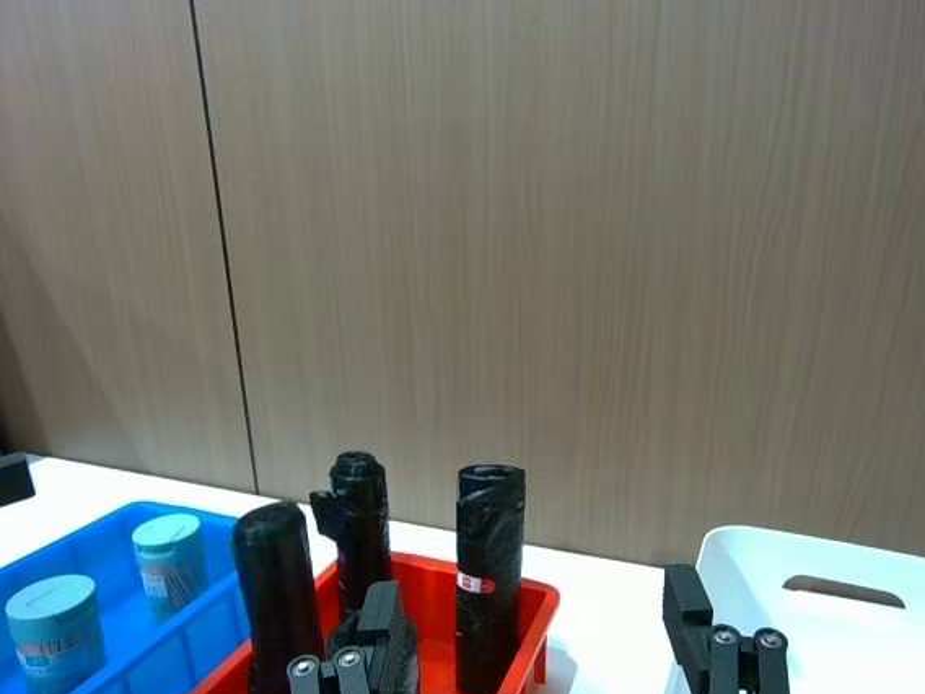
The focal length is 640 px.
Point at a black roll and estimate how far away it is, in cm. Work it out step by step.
Pixel: (490, 505)
Endpoints: (458, 582), (518, 583)
Size in the image = √((518 - 458)² + (583 - 582)²) = 60 px
True size ≈ 4.1 cm
Depth = focal length × true size / size in the image = 640 × 4.1 / 60 = 43.7 cm
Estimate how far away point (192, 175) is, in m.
0.650
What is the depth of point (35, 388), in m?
0.812
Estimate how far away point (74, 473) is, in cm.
80.0
